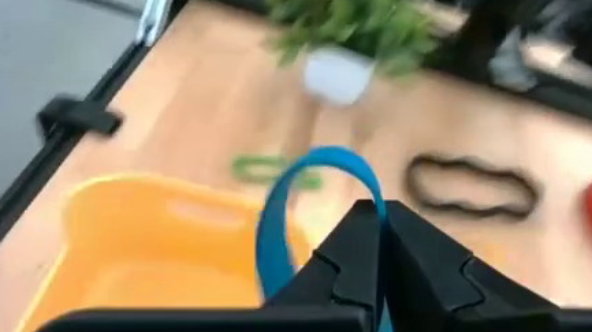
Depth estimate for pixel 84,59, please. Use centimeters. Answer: I'd say 153.4 centimeters.
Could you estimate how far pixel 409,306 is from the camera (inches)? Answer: Somewhere near 3.1 inches.
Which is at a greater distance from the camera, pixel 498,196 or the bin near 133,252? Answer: The more distant is pixel 498,196.
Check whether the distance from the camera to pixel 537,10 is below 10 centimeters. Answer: Nope
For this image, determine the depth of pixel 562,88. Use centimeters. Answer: The depth is 56.4 centimeters.
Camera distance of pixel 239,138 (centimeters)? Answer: It's 40.4 centimeters away.
